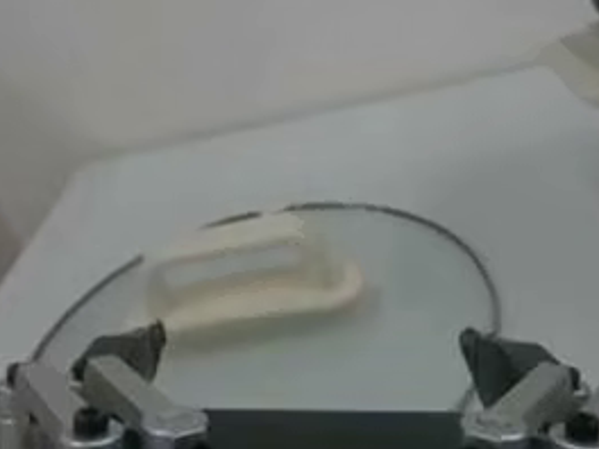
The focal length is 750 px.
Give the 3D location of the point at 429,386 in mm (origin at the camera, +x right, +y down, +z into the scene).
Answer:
(64, 79, 379)

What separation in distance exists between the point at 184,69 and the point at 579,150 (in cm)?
37.3

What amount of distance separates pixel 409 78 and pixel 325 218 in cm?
23.0

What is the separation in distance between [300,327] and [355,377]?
0.06 meters

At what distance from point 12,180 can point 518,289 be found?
56.3 cm

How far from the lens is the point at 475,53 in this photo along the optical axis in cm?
69.2

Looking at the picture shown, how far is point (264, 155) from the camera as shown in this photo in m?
0.67

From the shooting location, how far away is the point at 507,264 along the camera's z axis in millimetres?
450

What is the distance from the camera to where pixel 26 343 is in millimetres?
505

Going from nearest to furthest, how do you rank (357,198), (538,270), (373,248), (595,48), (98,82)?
(595,48), (538,270), (373,248), (357,198), (98,82)

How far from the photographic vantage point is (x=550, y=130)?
0.58m

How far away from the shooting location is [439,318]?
1.376 ft

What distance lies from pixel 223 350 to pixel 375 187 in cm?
19.2

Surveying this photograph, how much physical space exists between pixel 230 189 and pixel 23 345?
0.21 meters

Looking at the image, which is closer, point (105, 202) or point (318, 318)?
point (318, 318)

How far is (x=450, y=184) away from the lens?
0.54 metres

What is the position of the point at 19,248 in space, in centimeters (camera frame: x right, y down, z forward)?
(-31.1, 2.5, 82.6)

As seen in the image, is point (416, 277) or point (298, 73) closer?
point (416, 277)

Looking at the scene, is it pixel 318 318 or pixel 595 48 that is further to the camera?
pixel 318 318

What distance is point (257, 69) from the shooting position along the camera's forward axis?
71.0cm

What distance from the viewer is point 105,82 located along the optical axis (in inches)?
28.56

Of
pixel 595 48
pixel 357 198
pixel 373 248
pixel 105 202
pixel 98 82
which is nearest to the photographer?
pixel 595 48

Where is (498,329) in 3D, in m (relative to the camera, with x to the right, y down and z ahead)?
(0.105, 0.055, 0.403)
